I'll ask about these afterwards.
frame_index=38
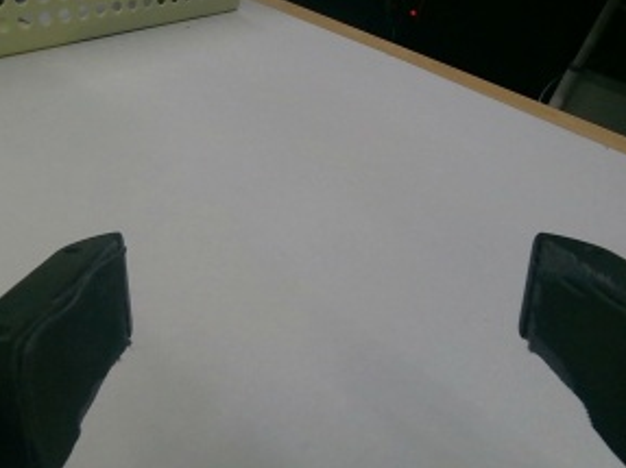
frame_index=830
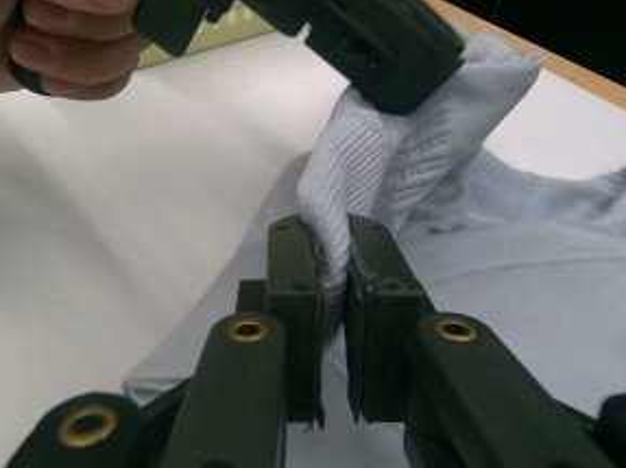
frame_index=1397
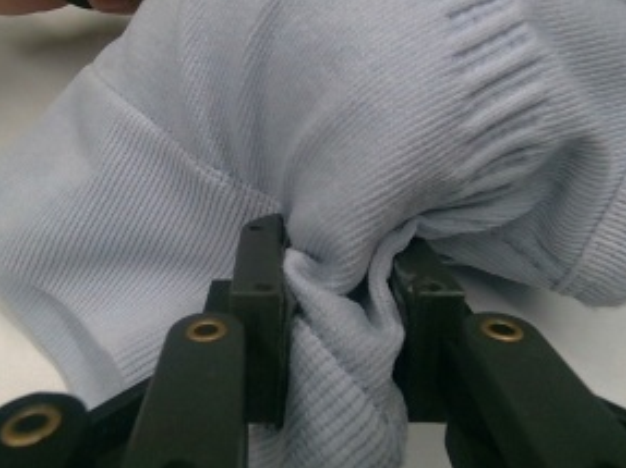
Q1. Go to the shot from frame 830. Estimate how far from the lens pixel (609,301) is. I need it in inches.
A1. The distance from the camera to pixel (609,301) comes out to 8.9in.

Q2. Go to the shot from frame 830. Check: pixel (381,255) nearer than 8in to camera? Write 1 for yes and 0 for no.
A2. 1

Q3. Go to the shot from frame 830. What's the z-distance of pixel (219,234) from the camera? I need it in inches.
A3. Relative to the camera, pixel (219,234) sits at a depth of 9.1in.

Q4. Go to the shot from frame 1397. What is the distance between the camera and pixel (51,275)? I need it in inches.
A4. The distance between the lens and pixel (51,275) is 3.9in.

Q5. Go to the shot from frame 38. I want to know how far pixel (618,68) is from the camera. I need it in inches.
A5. The distance between the lens and pixel (618,68) is 59.8in.

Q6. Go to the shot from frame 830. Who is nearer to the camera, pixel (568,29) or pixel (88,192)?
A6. Of pixel (88,192) and pixel (568,29), the one nearer the lens is pixel (88,192).

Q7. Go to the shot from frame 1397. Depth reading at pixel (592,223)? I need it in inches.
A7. Relative to the camera, pixel (592,223) sits at a depth of 3.3in.

